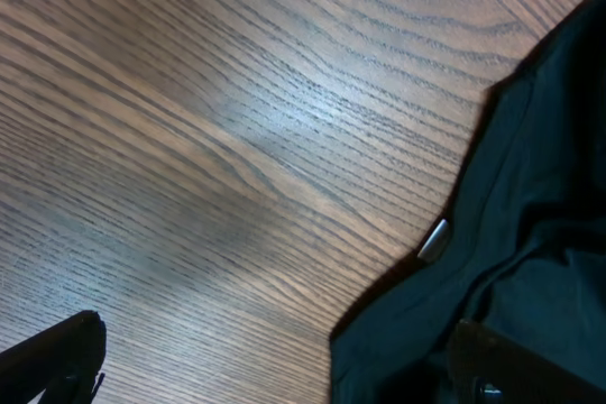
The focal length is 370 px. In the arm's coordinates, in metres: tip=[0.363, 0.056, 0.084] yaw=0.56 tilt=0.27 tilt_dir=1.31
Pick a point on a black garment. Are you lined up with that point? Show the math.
Black garment: at (559, 202)
Spot straight below the gripper: (242, 220)
Offset right in the picture ≈ 0.188 m
Offset up in the picture ≈ 0.002 m
Picture right, in the arm's axes = (cos(yaw), sin(yaw)) = (cos(0.56), sin(0.56)) = (0.847, 0.531)
Picture up, in the arm's axes = (-sin(yaw), cos(yaw)) = (-0.531, 0.847)
Move = offset right * picture right + offset up * picture up = 0.188 * (0.847, 0.531) + 0.002 * (-0.531, 0.847) = (0.158, 0.102) m
New position = tip + move = (0.363, 0.056) + (0.158, 0.102) = (0.521, 0.158) m
Distance to move = sqrt(0.158^2 + 0.102^2) = 0.188 m
Lined up (within 0.02 m)? 0.188 >= 0.02, so no
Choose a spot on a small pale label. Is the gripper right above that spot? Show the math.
Small pale label: at (432, 238)
Spot straight below the gripper: (242, 220)
Offset right in the picture ≈ 0.108 m
Offset up in the picture ≈ -0.017 m
Picture right, in the arm's axes = (cos(yaw), sin(yaw)) = (cos(0.56), sin(0.56)) = (0.847, 0.531)
Picture up, in the arm's axes = (-sin(yaw), cos(yaw)) = (-0.531, 0.847)
Move = offset right * picture right + offset up * picture up = 0.108 * (0.847, 0.531) + (-0.017) * (-0.531, 0.847) = (0.101, 0.043) m
New position = tip + move = (0.363, 0.056) + (0.101, 0.043) = (0.464, 0.099) m
Distance to move = sqrt(0.101^2 + 0.043^2) = 0.110 m
Lined up (within 0.02 m)? 0.110 >= 0.02, so no
